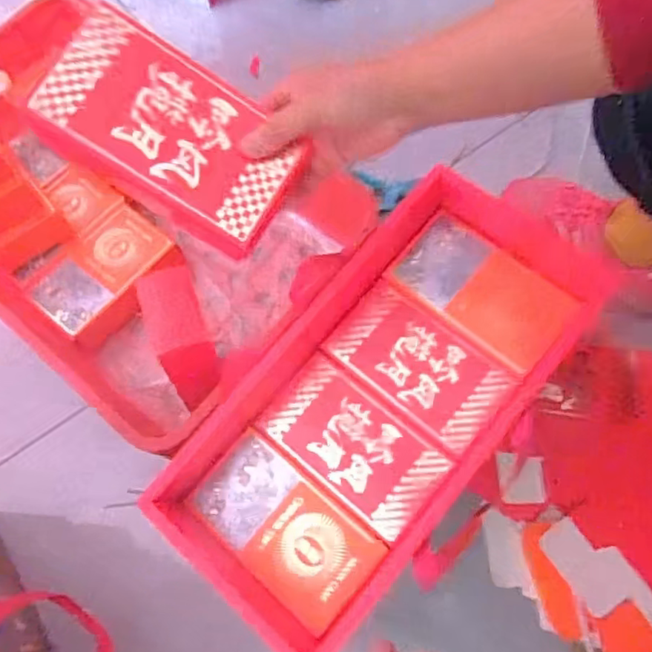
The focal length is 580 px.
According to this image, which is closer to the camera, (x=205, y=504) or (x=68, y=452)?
(x=205, y=504)

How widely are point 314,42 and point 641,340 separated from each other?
0.719 m

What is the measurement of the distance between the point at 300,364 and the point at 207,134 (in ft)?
0.752

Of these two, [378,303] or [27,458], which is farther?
[27,458]

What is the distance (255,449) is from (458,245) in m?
0.280

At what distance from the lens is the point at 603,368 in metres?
0.664

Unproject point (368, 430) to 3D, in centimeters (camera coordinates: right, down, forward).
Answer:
(3.8, 9.5, 52.2)

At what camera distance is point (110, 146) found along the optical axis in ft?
1.266

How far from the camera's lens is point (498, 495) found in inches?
24.31

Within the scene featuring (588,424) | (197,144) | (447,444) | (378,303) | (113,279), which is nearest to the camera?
(197,144)

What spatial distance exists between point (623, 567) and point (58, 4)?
0.932 meters

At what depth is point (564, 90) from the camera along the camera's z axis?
381mm

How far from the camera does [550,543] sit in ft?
1.973

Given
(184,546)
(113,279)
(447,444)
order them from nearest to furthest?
1. (184,546)
2. (447,444)
3. (113,279)

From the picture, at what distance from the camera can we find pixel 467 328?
0.544m

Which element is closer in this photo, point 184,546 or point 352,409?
point 184,546

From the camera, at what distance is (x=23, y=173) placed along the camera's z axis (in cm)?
66.1

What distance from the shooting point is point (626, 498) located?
0.612 metres

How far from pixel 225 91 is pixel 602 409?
518mm

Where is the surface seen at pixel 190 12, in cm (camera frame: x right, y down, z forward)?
(-22.1, -51.1, 97.3)

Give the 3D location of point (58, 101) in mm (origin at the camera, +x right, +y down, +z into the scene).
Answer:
(-171, -143, 381)

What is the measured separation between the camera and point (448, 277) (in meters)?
0.568

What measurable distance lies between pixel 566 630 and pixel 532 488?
141mm
